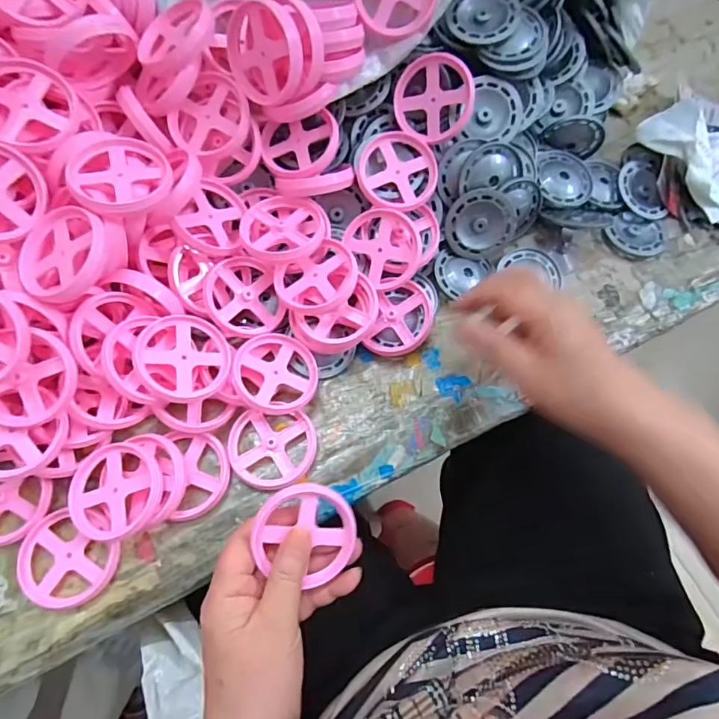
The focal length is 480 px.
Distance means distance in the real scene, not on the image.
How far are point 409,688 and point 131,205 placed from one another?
35.3 cm

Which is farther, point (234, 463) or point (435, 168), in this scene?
point (435, 168)

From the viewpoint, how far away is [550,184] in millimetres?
431

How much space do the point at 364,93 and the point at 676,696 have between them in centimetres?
43.3

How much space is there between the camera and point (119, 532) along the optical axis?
0.316 metres

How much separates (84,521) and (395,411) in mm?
234

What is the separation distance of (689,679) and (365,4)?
45.3 cm

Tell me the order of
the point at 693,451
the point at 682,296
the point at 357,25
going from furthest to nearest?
the point at 682,296, the point at 357,25, the point at 693,451

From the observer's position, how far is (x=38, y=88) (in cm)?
33.5

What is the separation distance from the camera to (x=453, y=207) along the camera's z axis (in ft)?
1.320

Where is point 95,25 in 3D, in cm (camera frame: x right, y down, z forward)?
(-18.7, -23.7, 33.9)

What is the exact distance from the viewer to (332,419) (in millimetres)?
376

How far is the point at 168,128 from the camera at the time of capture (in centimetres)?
37.6

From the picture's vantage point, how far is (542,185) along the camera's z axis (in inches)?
16.79

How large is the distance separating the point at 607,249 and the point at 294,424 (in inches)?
12.68

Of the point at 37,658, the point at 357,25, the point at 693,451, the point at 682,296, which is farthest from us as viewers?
the point at 682,296

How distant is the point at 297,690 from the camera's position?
0.893 ft

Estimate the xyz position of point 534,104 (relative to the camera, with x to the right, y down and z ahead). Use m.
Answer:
(0.145, -0.212, 0.398)

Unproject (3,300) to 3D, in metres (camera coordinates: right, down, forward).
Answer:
(-0.223, -0.037, 0.300)

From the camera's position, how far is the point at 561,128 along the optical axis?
0.428 metres

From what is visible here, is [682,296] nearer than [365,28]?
No

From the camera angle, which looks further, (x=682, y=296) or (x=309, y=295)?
(x=682, y=296)

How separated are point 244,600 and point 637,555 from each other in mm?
308
